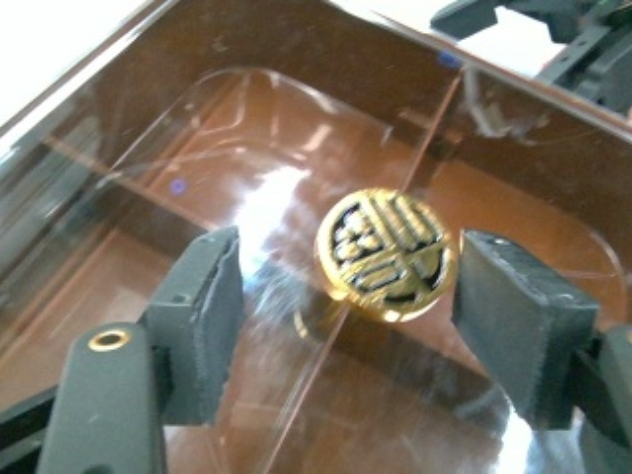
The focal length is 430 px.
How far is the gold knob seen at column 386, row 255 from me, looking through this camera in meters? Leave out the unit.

0.099

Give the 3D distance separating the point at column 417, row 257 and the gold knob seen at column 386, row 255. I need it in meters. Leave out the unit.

0.007

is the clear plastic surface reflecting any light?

yes, there are bright glare spots

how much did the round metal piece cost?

can't tell from the photo

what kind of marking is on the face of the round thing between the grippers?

it has a raised emblem split into sections, with dark areas between the raised lines.

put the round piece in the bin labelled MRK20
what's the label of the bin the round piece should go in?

it should go in the bin labelled MRK20.

